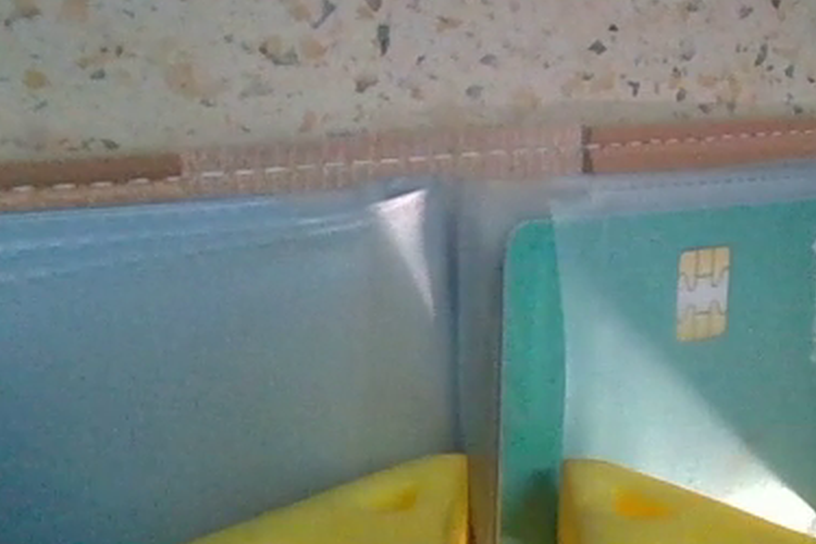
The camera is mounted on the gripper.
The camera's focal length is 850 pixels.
**Question:** Is the pointing axis of your fingers within 50 mm of the teal credit card at pixel (x=710, y=325)?
**Answer:** yes

**Question:** How far forward along the approach axis does the teal credit card at pixel (x=710, y=325) sit relative to the gripper's fingertips? Report lengths in millimeters.
**Answer:** 17 mm

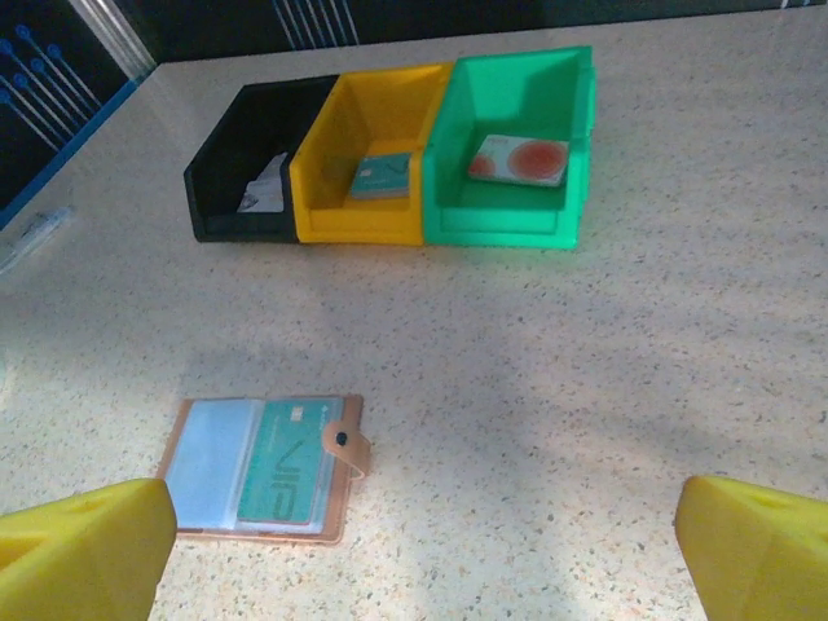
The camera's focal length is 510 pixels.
**Question:** Is the pointing axis of your fingers within 42 mm of the pale card at pixel (x=518, y=158)?
**Answer:** no

**Question:** How far forward along the approach axis does the pale card at pixel (x=518, y=158) sit relative to the gripper's fingertips? Report lengths in millimeters.
**Answer:** 410 mm

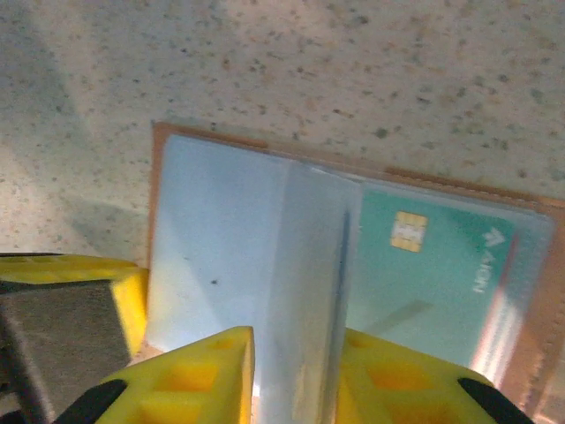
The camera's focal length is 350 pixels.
**Question:** Is the pointing axis of your fingers within 34 mm of the teal credit card at pixel (x=442, y=264)?
**Answer:** no

**Question:** How far forward along the approach axis does the teal credit card at pixel (x=442, y=264) sit relative to the gripper's fingertips? Report lengths in millimeters.
**Answer:** 16 mm

